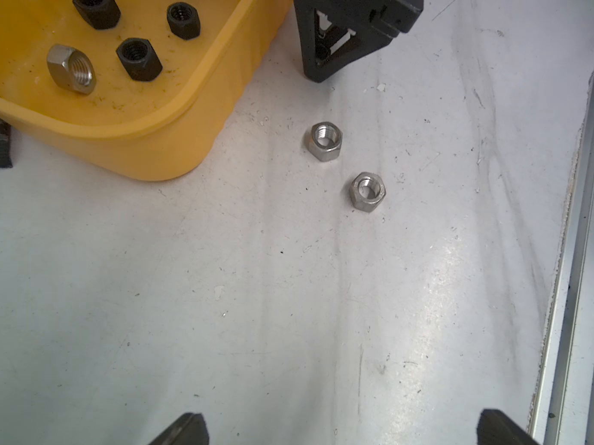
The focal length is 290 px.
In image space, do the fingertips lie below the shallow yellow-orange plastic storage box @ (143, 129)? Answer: yes
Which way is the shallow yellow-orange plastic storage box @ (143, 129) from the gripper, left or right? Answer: left
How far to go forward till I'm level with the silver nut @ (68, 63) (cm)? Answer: 15.0 centimeters
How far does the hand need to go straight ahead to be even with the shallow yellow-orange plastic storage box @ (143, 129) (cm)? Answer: 8.5 centimeters
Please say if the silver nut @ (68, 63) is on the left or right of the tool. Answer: left
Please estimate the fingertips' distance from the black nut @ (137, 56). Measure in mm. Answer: 255 millimeters
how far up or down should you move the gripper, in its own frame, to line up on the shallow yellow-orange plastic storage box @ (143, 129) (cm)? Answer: up: 7.7 centimeters
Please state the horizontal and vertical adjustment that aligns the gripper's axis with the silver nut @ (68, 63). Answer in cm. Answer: left: 16.3 centimeters, then up: 10.8 centimeters
